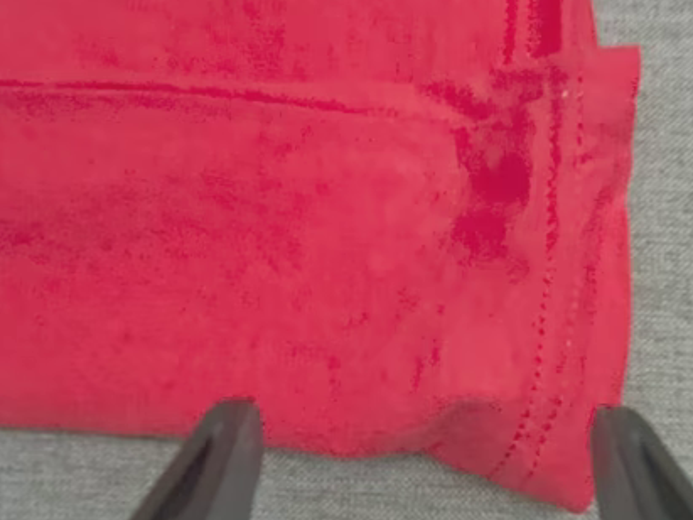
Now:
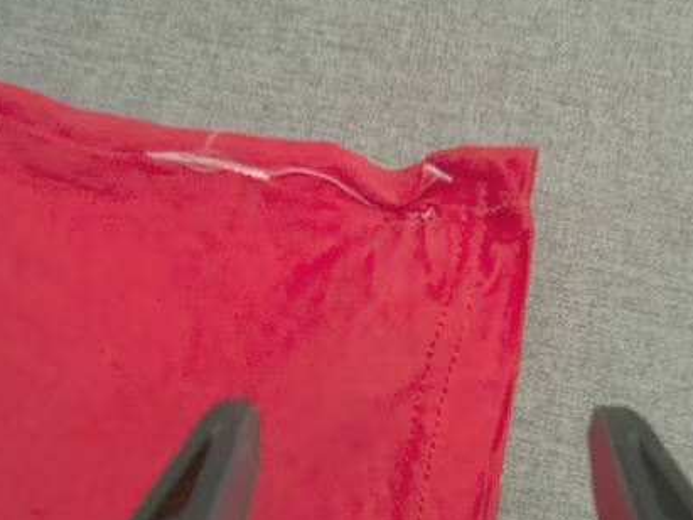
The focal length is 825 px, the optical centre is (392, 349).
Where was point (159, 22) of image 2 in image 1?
out of view
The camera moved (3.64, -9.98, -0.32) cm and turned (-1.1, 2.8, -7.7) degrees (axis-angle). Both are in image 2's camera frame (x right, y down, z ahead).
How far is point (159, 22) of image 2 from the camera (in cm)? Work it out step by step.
Match in image 1: out of view, so can't triangulate
Estimated depth ≈ 19.3 cm
